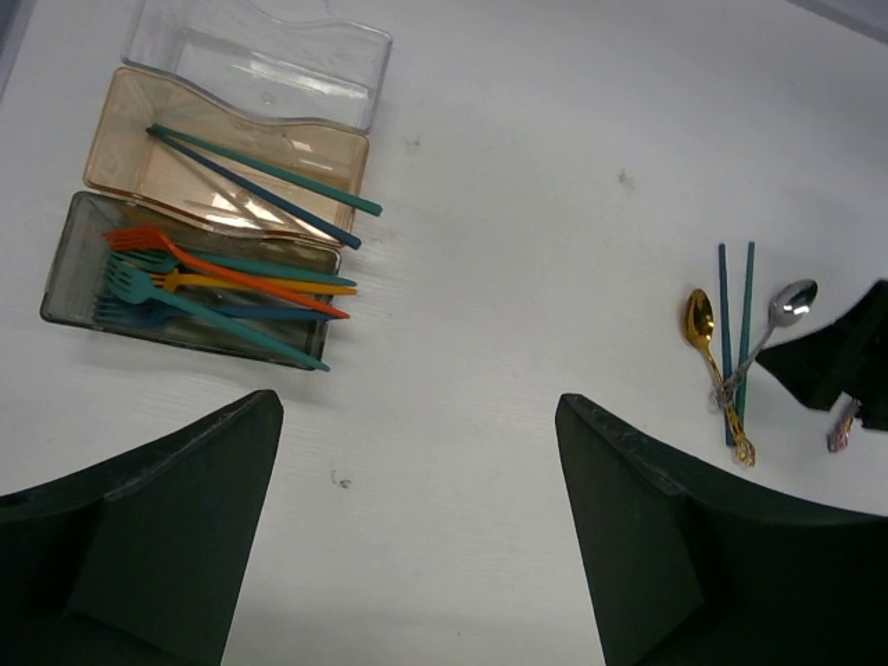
Prompt: If something is placed just right of the teal chopstick at column 319, row 188 in the picture, is it on the side of the teal chopstick at column 319, row 188 that faces the gold spoon at column 698, row 325?
1: no
2: yes
Response: 2: yes

Prompt: Suppose the photo is turned upside down. Does the teal chopstick at column 319, row 188 end up nearer the bottom than the gold spoon at column 698, row 325?
1: no
2: yes
Response: 2: yes

Prompt: Counting the gold spoon at column 698, row 325 and the teal chopstick at column 319, row 188, how many lie further right in the image than the teal chopstick at column 319, row 188: one or none?
1: one
2: none
Response: 1: one

